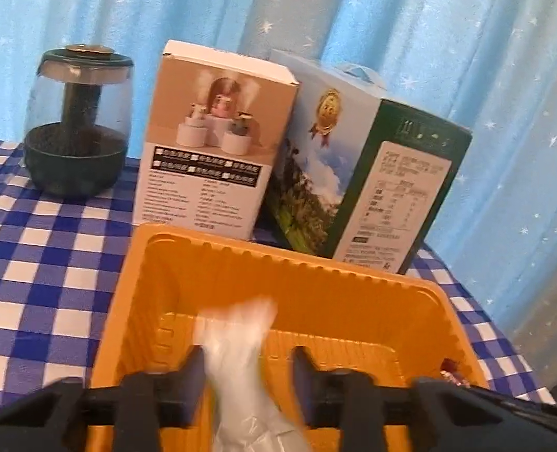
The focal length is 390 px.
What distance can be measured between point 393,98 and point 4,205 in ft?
1.327

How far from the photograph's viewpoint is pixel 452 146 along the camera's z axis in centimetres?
35.0

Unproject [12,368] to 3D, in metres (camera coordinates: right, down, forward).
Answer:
(-0.180, 0.094, 0.204)

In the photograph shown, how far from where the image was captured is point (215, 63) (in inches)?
13.30

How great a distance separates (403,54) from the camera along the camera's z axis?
57.6cm

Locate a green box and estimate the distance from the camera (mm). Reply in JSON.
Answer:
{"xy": [371, 180], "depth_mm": 343}

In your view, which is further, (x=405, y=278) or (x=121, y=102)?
(x=121, y=102)

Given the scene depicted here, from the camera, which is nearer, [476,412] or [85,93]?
[476,412]

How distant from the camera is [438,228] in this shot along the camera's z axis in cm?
78.5

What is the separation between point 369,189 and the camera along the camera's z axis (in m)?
0.348

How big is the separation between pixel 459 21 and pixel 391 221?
0.422 metres

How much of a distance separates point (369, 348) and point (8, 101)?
0.782 m

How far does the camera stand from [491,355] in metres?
0.390

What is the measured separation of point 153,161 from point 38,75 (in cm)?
16.6

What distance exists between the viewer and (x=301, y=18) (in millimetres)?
508

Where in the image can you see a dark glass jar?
[79,123]

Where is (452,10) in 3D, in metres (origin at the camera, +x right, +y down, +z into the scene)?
(0.293, -0.363, 0.527)

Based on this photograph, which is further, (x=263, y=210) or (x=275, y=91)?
(x=263, y=210)

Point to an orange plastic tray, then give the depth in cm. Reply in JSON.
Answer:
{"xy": [366, 295], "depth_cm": 32.2}

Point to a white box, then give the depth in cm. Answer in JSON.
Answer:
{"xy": [209, 139], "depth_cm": 37.1}

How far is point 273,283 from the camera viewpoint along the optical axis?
303mm
